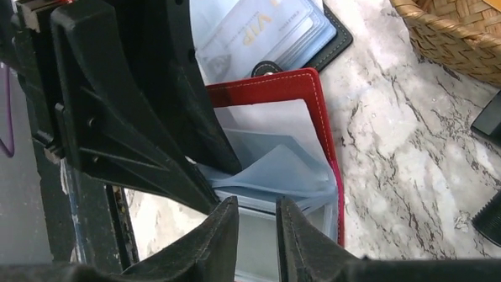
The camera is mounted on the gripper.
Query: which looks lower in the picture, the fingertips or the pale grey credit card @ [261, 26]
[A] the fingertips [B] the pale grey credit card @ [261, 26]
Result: [A] the fingertips
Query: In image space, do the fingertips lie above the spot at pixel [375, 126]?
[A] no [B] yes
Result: [A] no
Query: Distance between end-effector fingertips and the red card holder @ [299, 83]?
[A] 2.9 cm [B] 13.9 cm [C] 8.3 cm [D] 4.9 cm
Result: [C] 8.3 cm
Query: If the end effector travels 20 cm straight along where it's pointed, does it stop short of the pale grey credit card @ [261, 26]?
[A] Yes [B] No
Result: [B] No
